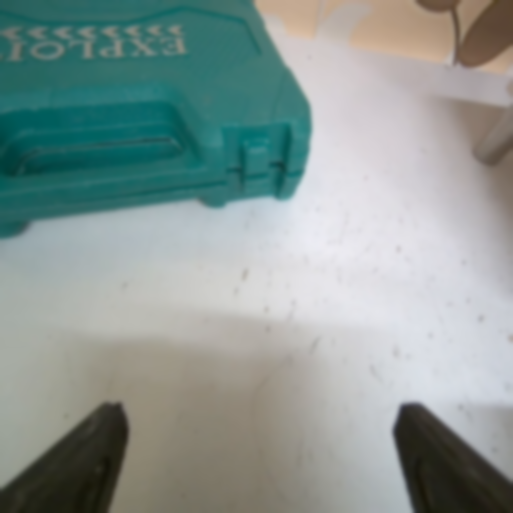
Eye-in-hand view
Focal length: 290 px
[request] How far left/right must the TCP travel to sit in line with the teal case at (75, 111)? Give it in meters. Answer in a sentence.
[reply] The sideways correction needed to align the end effector with the teal case at (75, 111) is 0.099 metres left.
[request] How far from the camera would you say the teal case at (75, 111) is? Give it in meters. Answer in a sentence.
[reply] The z-distance from the camera to the teal case at (75, 111) is 0.152 metres.
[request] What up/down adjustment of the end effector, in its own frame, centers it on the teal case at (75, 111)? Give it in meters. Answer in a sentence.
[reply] From the hand camera's perspective, the teal case at (75, 111) is offset from the gripper centerline by 0.084 metres up.
